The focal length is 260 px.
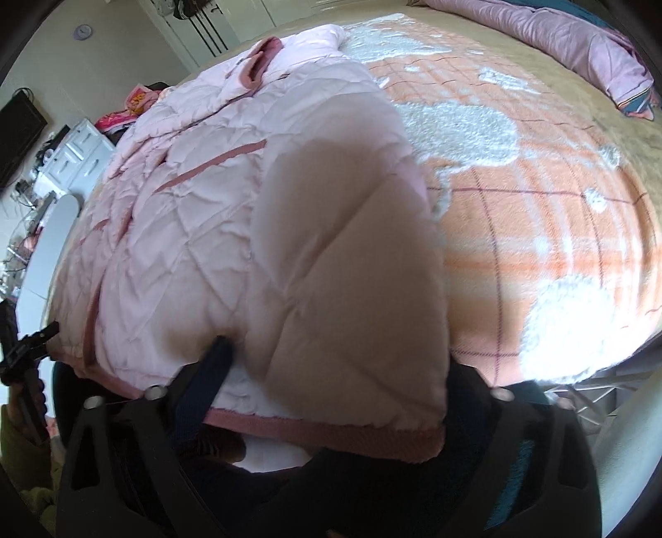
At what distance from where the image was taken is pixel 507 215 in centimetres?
10.1

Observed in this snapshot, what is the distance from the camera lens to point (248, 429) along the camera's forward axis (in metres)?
0.091

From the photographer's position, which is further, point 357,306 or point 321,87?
point 321,87

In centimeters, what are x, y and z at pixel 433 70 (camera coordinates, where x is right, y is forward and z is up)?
(11.4, 19.5, 22.0)

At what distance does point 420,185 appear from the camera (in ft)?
0.338

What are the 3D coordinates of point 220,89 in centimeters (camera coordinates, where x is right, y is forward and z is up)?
(-15.2, 26.3, 25.5)

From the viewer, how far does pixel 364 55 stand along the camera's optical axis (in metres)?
0.274

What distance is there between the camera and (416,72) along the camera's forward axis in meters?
0.202

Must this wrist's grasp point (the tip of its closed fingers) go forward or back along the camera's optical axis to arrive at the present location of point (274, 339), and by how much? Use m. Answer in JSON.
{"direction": "back", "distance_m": 0.034}

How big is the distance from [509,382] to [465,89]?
23.6 cm

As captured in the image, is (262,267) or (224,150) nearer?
(262,267)

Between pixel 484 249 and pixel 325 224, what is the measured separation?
0.074 metres

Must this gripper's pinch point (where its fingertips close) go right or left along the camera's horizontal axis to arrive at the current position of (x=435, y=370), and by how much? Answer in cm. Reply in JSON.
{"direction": "right", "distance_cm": 3.4}

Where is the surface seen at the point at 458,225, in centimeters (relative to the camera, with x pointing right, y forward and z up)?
(6.2, 11.0, 2.2)

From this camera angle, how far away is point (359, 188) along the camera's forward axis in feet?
0.336

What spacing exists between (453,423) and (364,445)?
0.032 meters

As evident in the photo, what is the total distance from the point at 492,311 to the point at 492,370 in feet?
0.090

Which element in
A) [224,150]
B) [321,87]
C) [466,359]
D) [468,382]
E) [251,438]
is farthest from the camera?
[251,438]

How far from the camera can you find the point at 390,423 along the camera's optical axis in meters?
0.072

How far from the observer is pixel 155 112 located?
29.3 centimetres

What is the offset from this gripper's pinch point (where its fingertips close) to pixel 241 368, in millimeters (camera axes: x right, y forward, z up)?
(-39, -30, -5)

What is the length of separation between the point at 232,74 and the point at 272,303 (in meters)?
0.345

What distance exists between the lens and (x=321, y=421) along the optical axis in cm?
8.0

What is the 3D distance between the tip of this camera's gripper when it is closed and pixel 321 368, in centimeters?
4.5

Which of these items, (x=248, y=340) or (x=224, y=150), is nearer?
(x=248, y=340)

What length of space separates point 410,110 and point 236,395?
216 millimetres

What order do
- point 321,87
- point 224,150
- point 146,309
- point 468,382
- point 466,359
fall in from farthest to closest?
point 224,150, point 321,87, point 146,309, point 466,359, point 468,382
